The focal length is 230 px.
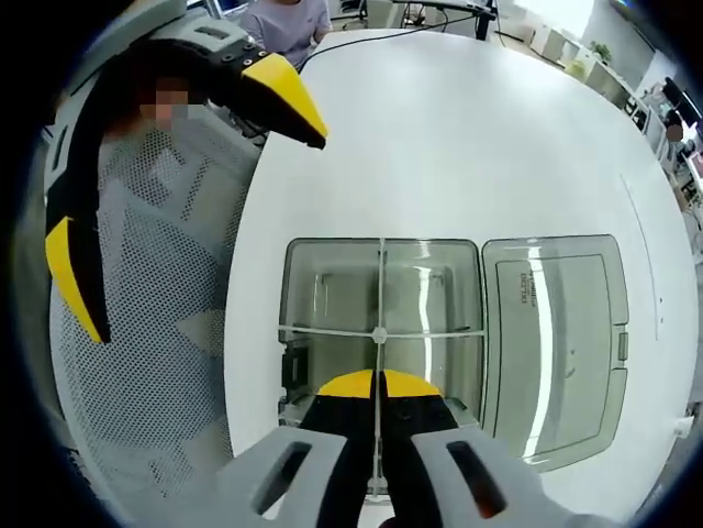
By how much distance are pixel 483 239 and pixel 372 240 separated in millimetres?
106

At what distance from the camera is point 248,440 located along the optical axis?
0.141 m

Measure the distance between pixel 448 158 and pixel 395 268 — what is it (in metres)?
0.128

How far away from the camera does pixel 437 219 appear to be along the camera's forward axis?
0.187m

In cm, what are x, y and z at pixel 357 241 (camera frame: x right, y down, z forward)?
(-0.6, -1.5, 13.5)

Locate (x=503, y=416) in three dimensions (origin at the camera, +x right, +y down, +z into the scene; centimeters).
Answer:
(8.6, 9.5, 10.6)

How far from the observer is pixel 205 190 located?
181mm

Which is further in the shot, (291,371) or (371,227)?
(371,227)

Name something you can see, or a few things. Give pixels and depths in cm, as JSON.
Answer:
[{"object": "round white table", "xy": [462, 132], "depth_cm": 21.6}]

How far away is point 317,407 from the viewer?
0.230 feet

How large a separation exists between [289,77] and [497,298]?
160 mm

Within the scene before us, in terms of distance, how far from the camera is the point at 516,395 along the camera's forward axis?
108 mm

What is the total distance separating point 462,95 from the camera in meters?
0.240

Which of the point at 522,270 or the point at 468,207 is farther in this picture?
the point at 468,207

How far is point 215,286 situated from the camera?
19.8 centimetres

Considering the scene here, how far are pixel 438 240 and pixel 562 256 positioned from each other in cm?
9.3

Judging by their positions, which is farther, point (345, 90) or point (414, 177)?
point (345, 90)

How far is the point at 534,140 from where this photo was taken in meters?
0.213
